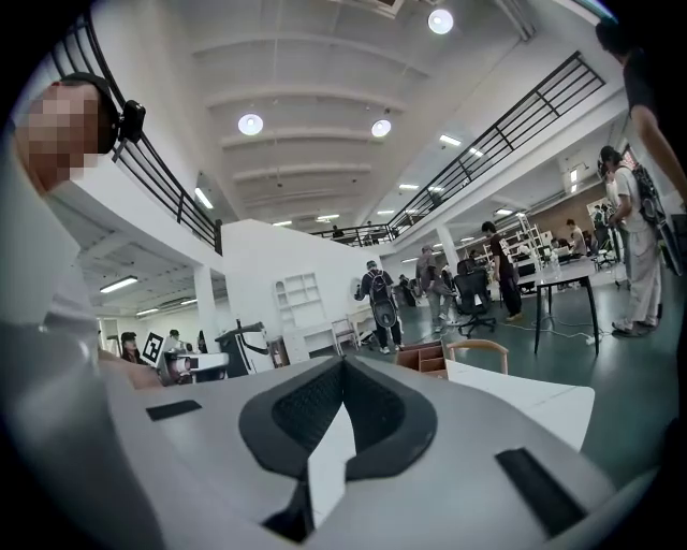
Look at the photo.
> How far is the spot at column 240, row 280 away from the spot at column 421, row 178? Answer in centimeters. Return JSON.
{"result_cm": 782}
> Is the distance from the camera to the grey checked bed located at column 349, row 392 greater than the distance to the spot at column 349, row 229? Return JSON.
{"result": null}
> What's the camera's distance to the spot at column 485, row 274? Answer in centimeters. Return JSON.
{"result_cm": 189}
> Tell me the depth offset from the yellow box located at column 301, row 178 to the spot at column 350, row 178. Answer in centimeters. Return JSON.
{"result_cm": null}
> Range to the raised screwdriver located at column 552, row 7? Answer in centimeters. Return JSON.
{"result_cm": null}
